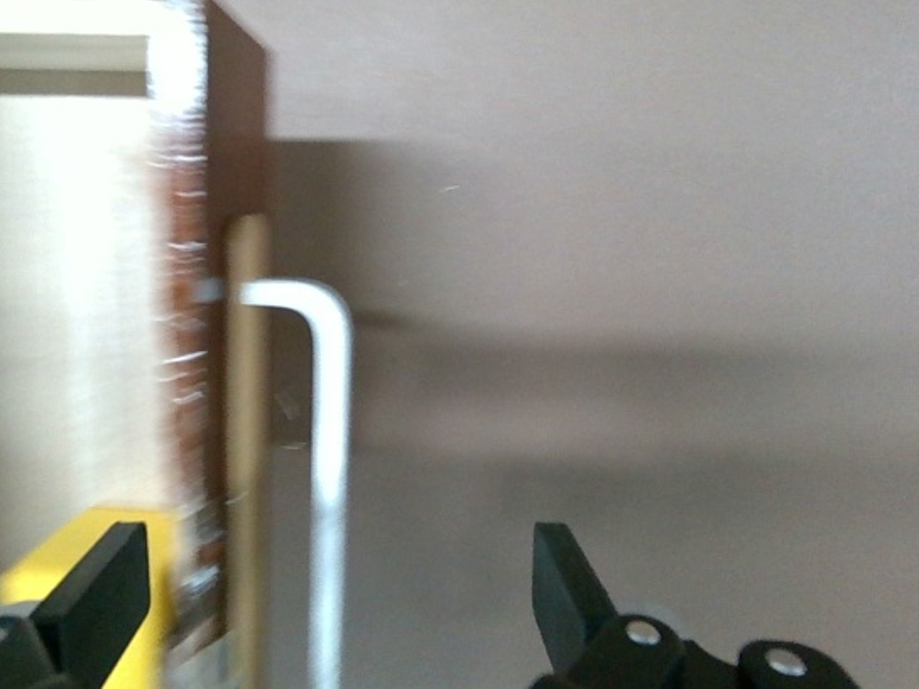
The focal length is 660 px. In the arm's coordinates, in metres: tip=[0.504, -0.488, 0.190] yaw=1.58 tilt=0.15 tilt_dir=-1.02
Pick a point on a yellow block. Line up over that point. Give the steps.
Yellow block: pixel (31, 580)
Where the gripper would land: (411, 346)
Offset right in the image ≈ -0.098 m
Offset up in the image ≈ -0.027 m
Image right, in the arm's axes = (cos(yaw), sin(yaw)) = (cos(1.58), sin(1.58)) = (-0.009, 1.000)
Image up, in the arm's axes = (-sin(yaw), cos(yaw)) = (-1.000, -0.009)
Move = offset right · image right + offset up · image up = -0.098 · (-0.009, 1.000) + (-0.027) · (-1.000, -0.009) = (0.028, -0.098) m
Goal = tip + move = (0.504, -0.488) + (0.028, -0.098) = (0.532, -0.586) m
Length of the move = √(0.028² + (-0.098)²) = 0.102 m
Lined up before the move (within 0.02 m)? 0.102 ≥ 0.02, so no
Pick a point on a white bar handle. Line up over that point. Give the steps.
White bar handle: pixel (308, 299)
Where the gripper would land: (411, 346)
Offset right in the image ≈ -0.018 m
Offset up in the image ≈ 0.052 m
Image right, in the arm's axes = (cos(yaw), sin(yaw)) = (cos(1.58), sin(1.58)) = (-0.009, 1.000)
Image up, in the arm's axes = (-sin(yaw), cos(yaw)) = (-1.000, -0.009)
Move = offset right · image right + offset up · image up = -0.018 · (-0.009, 1.000) + 0.052 · (-1.000, -0.009) = (-0.052, -0.018) m
Goal = tip + move = (0.504, -0.488) + (-0.052, -0.018) = (0.452, -0.506) m
Length of the move = √((-0.052)² + (-0.018)²) = 0.055 m
Lined up before the move (within 0.02 m)? 0.055 ≥ 0.02, so no
